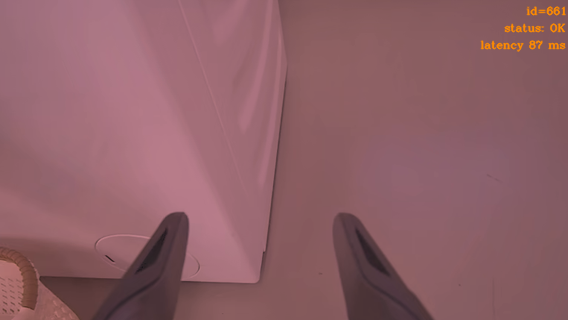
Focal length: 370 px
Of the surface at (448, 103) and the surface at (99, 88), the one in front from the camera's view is the surface at (99, 88).
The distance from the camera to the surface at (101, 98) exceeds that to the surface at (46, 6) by 0.04m.
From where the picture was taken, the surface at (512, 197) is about 0.44m away.
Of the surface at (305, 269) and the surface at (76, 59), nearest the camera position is the surface at (76, 59).
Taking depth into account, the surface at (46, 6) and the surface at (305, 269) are 0.35m apart.
